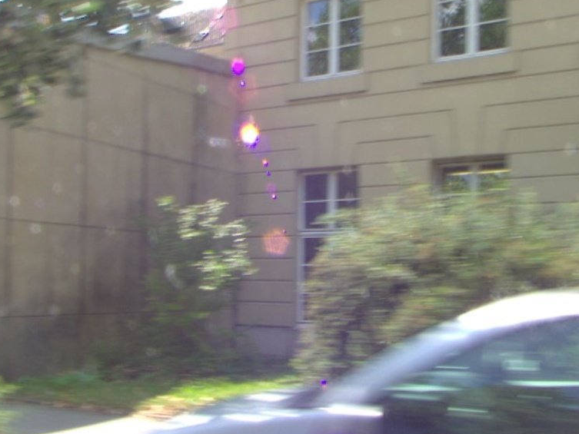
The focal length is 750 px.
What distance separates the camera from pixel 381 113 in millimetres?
13118

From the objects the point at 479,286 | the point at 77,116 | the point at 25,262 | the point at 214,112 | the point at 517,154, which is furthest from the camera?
the point at 214,112

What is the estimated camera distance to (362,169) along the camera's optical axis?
13.2 m

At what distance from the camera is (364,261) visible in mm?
7785

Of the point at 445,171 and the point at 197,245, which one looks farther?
the point at 445,171

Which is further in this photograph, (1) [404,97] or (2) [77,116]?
(1) [404,97]

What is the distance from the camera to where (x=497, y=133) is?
39.7 ft

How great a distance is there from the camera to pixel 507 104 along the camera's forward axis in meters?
12.0

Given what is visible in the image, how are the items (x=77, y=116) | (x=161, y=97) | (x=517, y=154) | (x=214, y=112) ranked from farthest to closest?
(x=214, y=112), (x=161, y=97), (x=517, y=154), (x=77, y=116)

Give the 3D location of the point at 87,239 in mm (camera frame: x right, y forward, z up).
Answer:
(-2989, 11115, -317)

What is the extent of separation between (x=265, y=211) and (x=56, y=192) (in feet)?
14.9

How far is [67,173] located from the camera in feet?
35.5

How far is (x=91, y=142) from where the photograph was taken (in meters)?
11.3

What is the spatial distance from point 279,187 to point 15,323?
5.72m

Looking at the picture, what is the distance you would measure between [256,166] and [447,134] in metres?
3.76

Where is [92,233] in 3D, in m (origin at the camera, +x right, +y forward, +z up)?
(-2.92, 11.17, -0.25)

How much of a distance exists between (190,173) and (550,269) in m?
7.81

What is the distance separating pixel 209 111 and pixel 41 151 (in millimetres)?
4041

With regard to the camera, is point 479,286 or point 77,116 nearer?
point 479,286

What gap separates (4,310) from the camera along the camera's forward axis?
9.79 metres

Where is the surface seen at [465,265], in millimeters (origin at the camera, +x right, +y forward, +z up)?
(1696, 7288, -454)

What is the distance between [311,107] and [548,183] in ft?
14.6

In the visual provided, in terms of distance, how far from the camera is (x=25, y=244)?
1014 centimetres
